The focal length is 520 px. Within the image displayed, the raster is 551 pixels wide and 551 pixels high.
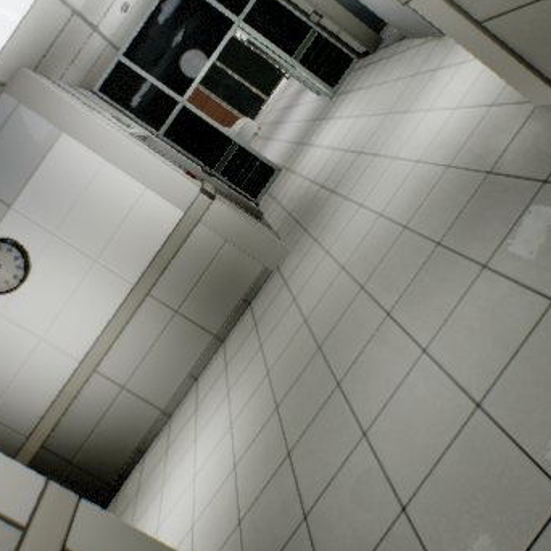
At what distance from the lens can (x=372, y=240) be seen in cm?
383

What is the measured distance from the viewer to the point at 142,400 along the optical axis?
5868 mm

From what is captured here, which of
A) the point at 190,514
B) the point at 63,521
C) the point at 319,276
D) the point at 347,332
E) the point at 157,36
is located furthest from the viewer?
the point at 157,36

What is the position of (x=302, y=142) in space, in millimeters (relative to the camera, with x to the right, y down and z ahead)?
(448, -2289, 8511)

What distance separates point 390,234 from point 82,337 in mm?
3559

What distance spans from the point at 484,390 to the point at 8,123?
4.81 m

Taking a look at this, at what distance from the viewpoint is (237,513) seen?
3421 mm

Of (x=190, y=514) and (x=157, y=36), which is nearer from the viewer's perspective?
(x=190, y=514)

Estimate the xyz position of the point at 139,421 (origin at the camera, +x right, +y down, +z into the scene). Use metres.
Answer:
(-1.48, 1.51, 5.93)

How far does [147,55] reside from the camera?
7.81 meters

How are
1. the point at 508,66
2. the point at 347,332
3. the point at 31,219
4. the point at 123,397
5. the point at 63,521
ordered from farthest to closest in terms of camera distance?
the point at 123,397 > the point at 31,219 > the point at 347,332 > the point at 508,66 > the point at 63,521

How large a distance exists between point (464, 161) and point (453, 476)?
1947 millimetres

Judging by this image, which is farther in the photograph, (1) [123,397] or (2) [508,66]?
(1) [123,397]

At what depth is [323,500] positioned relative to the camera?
2726 millimetres

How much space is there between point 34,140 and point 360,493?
4.35m

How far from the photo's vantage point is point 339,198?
507cm

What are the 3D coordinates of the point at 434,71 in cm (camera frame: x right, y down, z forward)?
(152, -196, 470)

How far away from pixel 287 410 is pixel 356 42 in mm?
6206

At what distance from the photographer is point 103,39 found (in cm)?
658

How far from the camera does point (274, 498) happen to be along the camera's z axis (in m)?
3.13

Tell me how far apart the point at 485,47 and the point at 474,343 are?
59.8 inches

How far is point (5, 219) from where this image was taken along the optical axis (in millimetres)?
5127

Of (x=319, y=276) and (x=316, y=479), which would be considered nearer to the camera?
(x=316, y=479)
